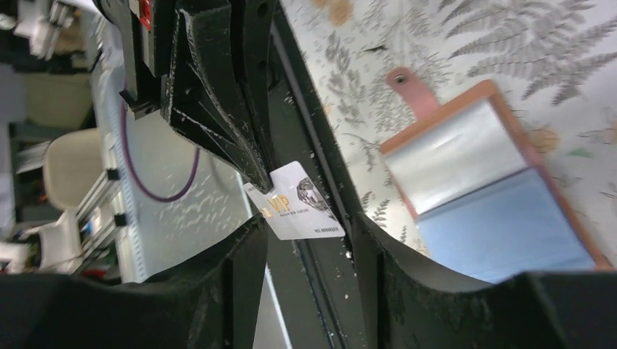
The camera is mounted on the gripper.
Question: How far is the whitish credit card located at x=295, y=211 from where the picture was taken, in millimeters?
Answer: 209 millimeters

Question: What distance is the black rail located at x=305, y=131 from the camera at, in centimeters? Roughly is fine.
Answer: 36 centimeters

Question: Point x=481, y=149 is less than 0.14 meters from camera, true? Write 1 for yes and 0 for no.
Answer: 0

